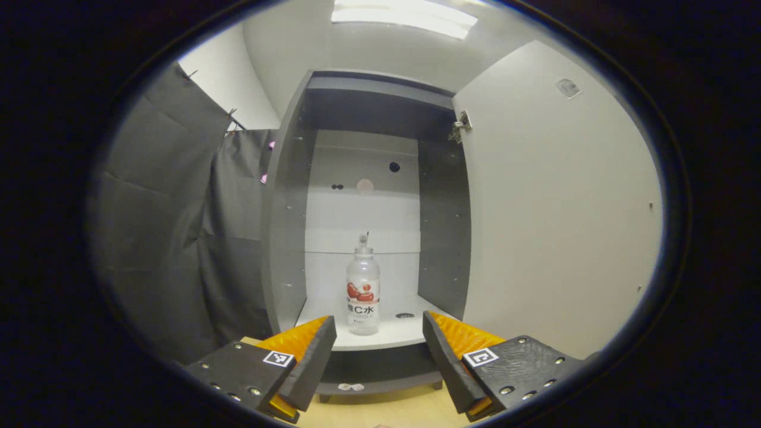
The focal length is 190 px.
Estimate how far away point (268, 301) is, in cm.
20.4
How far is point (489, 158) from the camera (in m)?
0.26
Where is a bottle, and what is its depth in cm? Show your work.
Pixel: (363, 271)
Endpoints: (347, 283), (379, 283)
Apparent size = 379 − 347 = 32 px
Actual size ≈ 5.2 cm
Depth = focal length × actual size ÷ apparent size = 190 × 5.2 ÷ 32 = 30.9 cm
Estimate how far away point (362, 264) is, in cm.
30.3
